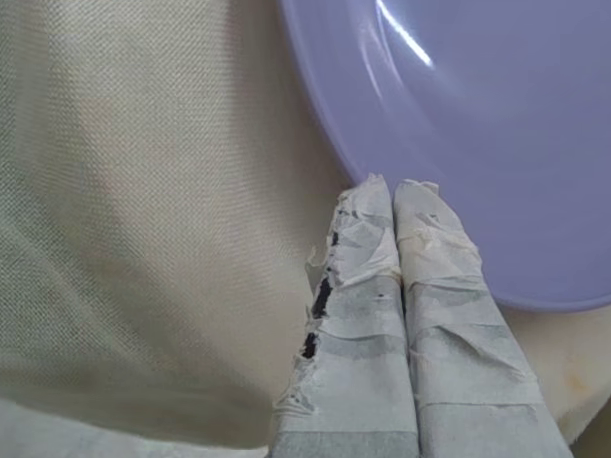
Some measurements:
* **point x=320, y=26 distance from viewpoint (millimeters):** 148
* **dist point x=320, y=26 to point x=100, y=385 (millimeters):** 96
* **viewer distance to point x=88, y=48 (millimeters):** 123
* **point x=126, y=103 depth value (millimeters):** 128
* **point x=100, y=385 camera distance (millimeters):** 150
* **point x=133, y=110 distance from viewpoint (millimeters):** 129
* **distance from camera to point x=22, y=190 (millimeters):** 126
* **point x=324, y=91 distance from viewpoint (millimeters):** 147
